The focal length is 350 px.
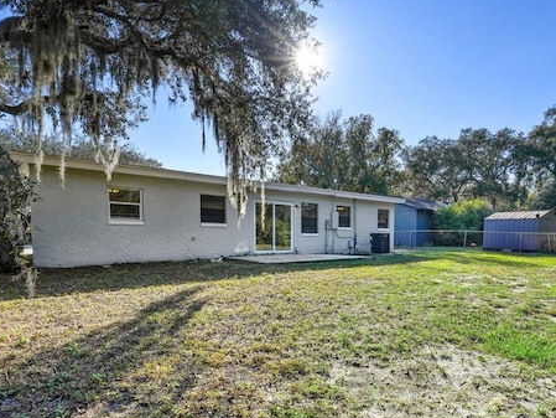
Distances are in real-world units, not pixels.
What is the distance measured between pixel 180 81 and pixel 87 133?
2.26 meters

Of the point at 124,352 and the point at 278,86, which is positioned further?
the point at 278,86

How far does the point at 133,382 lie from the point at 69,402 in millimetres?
380

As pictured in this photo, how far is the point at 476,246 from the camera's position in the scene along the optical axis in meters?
18.6

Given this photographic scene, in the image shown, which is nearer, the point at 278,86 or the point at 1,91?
the point at 278,86

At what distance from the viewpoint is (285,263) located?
30.7 ft

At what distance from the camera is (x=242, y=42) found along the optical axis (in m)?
5.63

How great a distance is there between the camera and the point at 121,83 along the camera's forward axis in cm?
716

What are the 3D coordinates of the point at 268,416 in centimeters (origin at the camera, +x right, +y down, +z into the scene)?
(-6, 124, 204)

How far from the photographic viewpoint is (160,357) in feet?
9.56

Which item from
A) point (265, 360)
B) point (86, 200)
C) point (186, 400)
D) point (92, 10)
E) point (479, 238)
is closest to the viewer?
point (186, 400)

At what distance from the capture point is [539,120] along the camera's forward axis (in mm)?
25559

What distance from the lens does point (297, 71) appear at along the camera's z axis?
6.46m

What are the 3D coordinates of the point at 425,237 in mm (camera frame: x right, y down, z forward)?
(8915, 1736, 20731)

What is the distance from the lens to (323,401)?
2201 millimetres

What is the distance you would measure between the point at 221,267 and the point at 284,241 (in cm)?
348

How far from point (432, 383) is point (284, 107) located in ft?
18.9

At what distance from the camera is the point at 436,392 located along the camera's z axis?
2.32 m

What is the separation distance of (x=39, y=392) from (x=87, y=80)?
598 centimetres

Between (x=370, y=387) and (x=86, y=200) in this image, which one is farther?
(x=86, y=200)

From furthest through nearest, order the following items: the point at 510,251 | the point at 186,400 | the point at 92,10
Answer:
the point at 510,251 → the point at 92,10 → the point at 186,400

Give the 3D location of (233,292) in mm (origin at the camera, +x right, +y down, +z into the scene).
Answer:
(-691, 1317, 5550)

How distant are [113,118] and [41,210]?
2.49 meters
